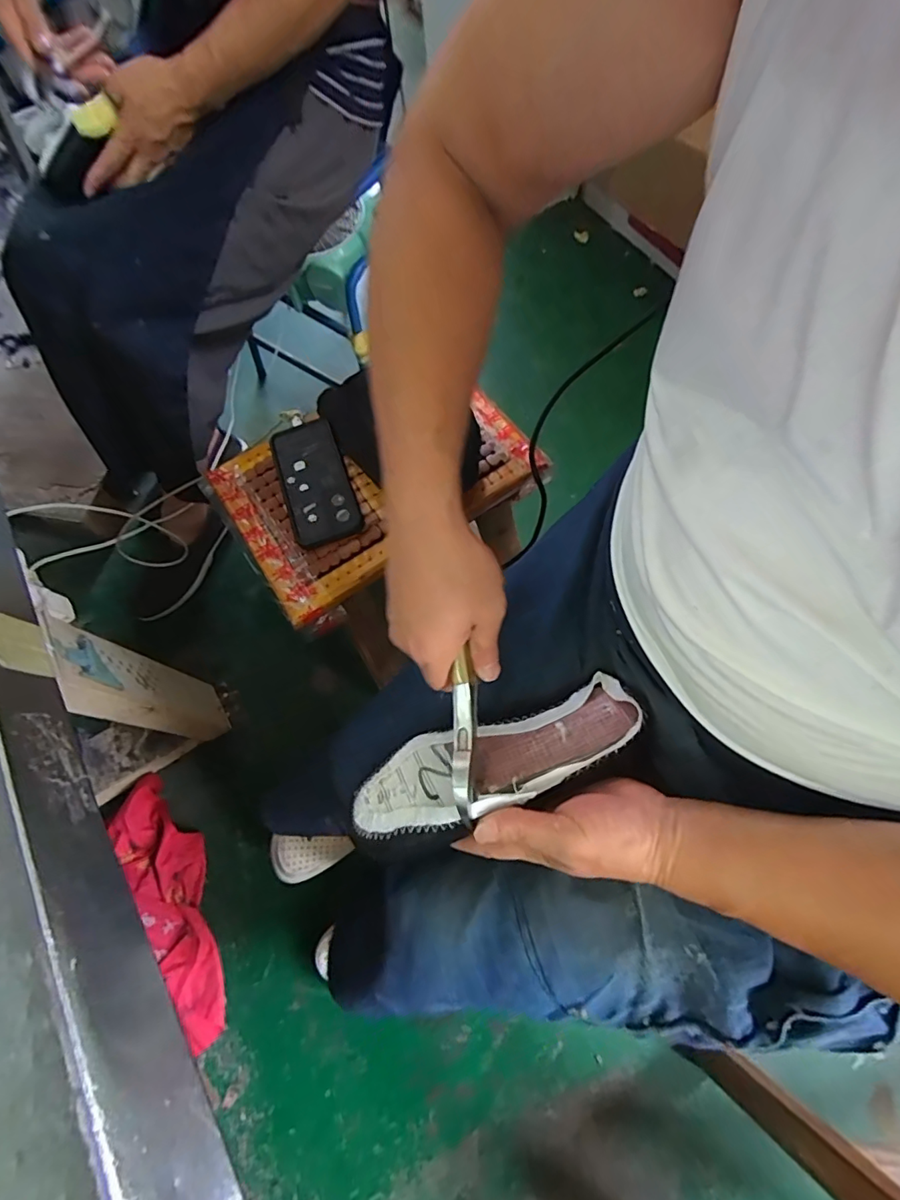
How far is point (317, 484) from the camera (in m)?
0.606
